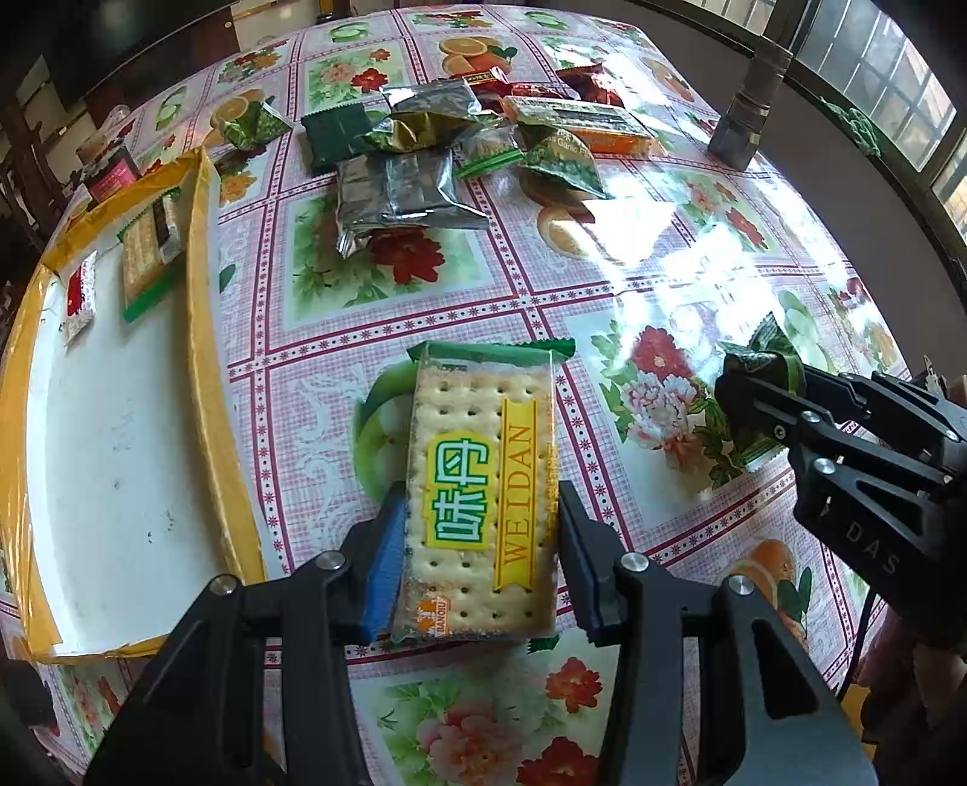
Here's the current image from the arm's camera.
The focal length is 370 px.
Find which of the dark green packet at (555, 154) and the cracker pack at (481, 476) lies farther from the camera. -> dark green packet
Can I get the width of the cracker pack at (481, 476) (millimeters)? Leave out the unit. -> 44
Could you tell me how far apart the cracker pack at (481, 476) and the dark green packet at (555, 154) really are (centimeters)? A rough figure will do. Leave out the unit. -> 18
